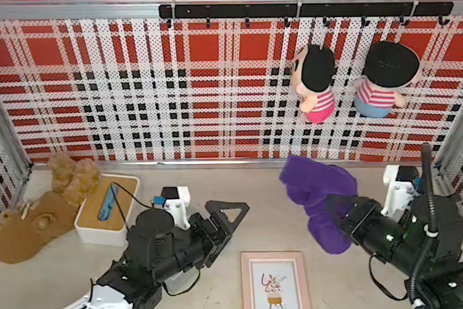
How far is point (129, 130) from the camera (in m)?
1.210
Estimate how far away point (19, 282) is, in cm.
102.2
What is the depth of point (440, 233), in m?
0.552
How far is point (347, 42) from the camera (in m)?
1.004
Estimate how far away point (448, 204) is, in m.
0.583
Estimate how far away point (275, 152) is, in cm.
128.3
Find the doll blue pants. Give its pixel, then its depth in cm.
(364, 109), 102.5 cm
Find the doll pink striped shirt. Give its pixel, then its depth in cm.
(312, 66), 96.9 cm
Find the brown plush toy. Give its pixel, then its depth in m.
(24, 230), 0.982 m
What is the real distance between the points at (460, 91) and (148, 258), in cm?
92.5
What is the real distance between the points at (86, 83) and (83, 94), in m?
0.039
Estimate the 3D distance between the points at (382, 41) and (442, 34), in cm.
13.0
